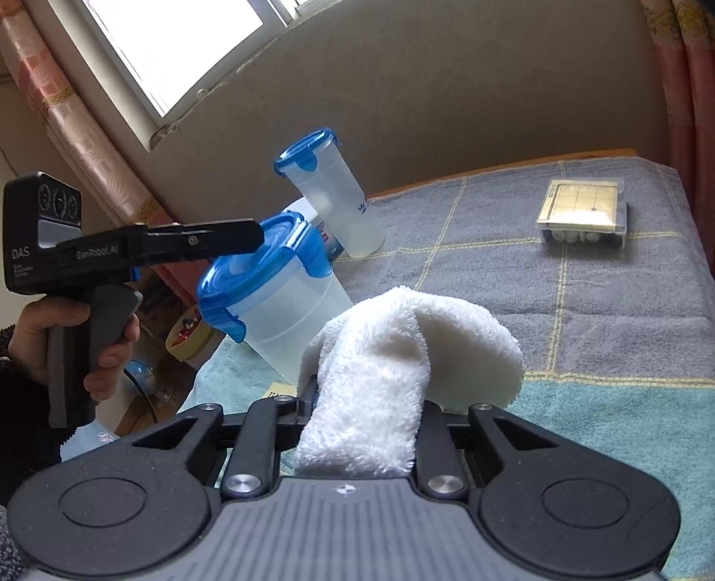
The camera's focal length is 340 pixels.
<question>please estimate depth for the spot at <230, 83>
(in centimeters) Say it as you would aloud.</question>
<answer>Seventy-three centimetres</answer>
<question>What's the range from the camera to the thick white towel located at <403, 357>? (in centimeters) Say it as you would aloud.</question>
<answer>Nine centimetres</answer>
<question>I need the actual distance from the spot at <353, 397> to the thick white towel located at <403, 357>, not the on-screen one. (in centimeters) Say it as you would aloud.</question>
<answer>Two centimetres</answer>
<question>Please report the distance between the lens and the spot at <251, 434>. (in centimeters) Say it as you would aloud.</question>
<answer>Seven centimetres</answer>
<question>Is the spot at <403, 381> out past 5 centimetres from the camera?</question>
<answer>Yes</answer>
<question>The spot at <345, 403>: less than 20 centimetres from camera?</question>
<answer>Yes</answer>
